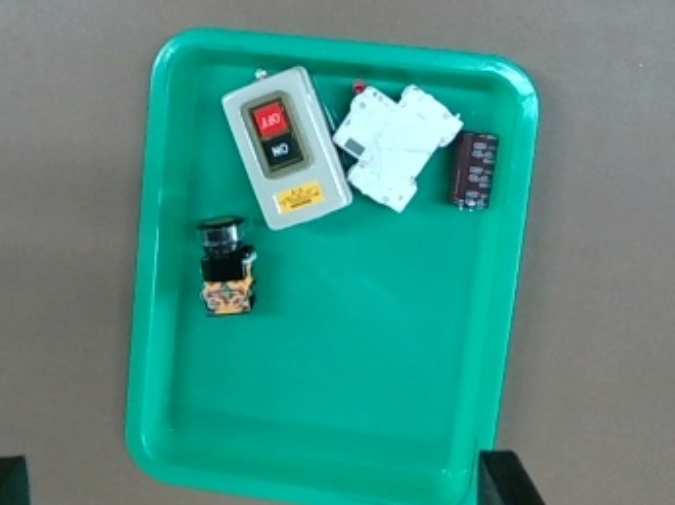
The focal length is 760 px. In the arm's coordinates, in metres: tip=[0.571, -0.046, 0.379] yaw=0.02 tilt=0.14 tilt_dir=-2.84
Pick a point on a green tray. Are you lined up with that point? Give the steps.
Green tray: pixel (319, 386)
Where the gripper would land: (362, 199)
Error right in the image: about -0.033 m
Error up in the image: about -0.139 m
Image right, in the arm's axes = (cos(yaw), sin(yaw)) = (cos(0.02), sin(0.02)) = (1.000, 0.020)
Image up, in the arm's axes = (-sin(yaw), cos(yaw)) = (-0.020, 1.000)
Move = error right * image right + error up * image up = -0.033 * (1.000, 0.020) + (-0.139) * (-0.020, 1.000) = (-0.030, -0.140) m
Goal = tip + move = (0.571, -0.046) + (-0.030, -0.140) = (0.541, -0.186) m
Distance to move = sqrt((-0.030)^2 + (-0.140)^2) = 0.143 m
Lined up (within 0.02 m)? 0.143 >= 0.02, so no
